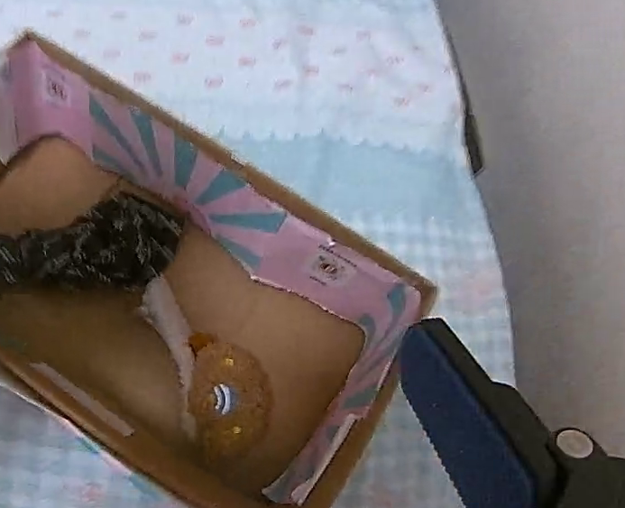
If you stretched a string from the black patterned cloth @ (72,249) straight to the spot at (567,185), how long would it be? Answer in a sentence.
The distance is about 48.7 cm.
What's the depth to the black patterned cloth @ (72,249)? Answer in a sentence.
Its depth is about 32.6 cm.
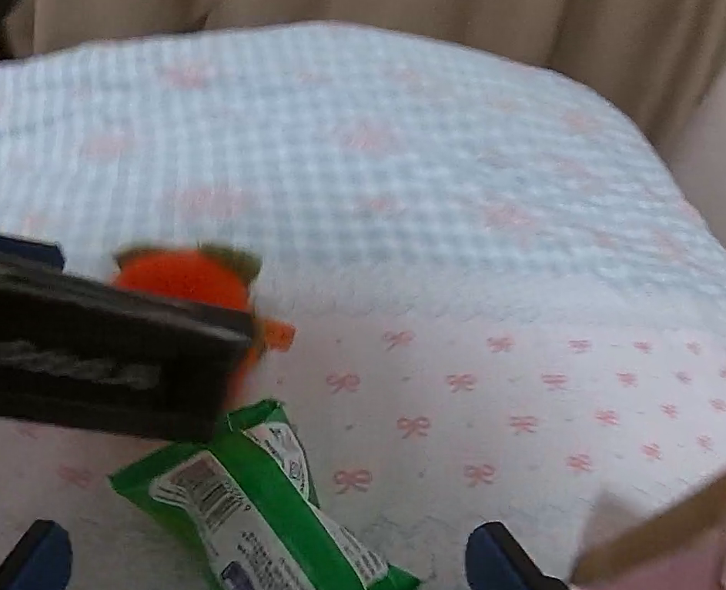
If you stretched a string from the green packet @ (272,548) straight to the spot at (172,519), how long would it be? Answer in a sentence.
The distance is about 4.2 cm.
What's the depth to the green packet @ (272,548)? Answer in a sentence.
Its depth is about 11.8 cm.
